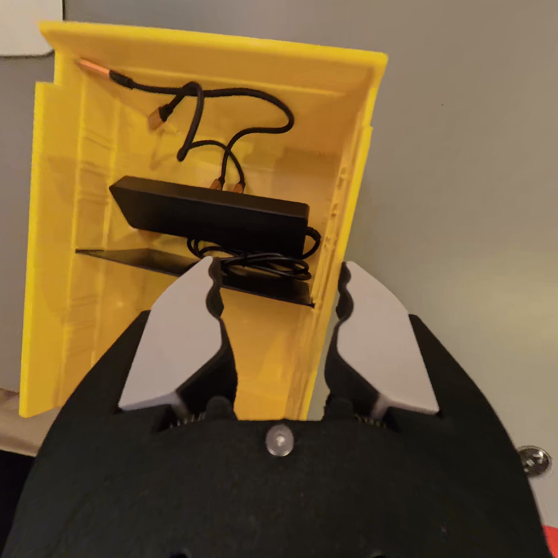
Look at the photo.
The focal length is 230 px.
Query: What distance separates the yellow bin at (211, 51) from the camera, in inches? Return JSON.
Result: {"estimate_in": 5.3}
Query: please estimate depth for the black hub at (211, 208)
Measure in inches. Return JSON.
Result: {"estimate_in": 7.7}
Query: Which lies at a shorter distance from the camera: the spot at (351, 177) or the spot at (367, 206)? Return JSON.
Result: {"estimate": "spot at (351, 177)"}
Query: Between the spot at (351, 177) and the yellow bin at (211, 51), how far is it, in inches? Return JSON.
Result: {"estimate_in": 4.3}
Query: How far does the camera sit from the spot at (308, 344), in inches? Return JSON.
Result: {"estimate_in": 6.5}
Query: Taking depth into account, what's the distance between the black hub at (211, 208) and the spot at (223, 223), in inches? Return JSON.
Result: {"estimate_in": 0.6}
